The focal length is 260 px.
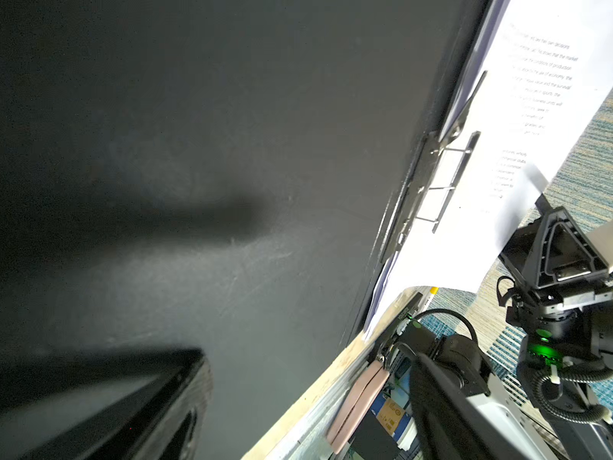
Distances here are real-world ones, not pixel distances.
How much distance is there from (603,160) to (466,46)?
620 mm

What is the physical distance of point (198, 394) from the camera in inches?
3.52

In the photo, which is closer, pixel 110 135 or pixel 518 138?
pixel 110 135

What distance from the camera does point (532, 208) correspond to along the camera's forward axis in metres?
0.27

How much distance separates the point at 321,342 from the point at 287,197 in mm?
132

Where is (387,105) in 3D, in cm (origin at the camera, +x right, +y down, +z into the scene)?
(3.2, -4.5, 9.8)

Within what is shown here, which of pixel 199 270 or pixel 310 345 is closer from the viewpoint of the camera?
pixel 199 270

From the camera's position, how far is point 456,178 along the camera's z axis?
0.20m

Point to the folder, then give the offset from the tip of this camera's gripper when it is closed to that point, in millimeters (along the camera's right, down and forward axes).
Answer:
[275, 119], offset (-10, -75, -30)

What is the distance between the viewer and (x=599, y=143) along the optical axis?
485 millimetres

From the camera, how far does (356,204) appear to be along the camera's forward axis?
0.12 meters

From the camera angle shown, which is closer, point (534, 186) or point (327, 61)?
point (327, 61)

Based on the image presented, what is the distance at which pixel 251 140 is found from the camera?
2.53 inches

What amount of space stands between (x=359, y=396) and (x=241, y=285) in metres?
0.41

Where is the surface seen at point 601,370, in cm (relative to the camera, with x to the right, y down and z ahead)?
(34.1, 15.1, 29.1)

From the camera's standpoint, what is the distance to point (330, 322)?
17.8cm

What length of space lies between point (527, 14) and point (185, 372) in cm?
23.0

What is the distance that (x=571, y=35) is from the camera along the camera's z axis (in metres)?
0.16
